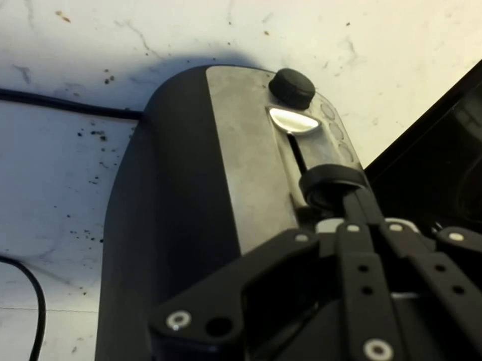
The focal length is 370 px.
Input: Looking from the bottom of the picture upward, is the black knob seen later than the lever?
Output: yes
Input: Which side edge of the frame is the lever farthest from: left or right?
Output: left
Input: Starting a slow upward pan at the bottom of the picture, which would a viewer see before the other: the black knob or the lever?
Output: the lever
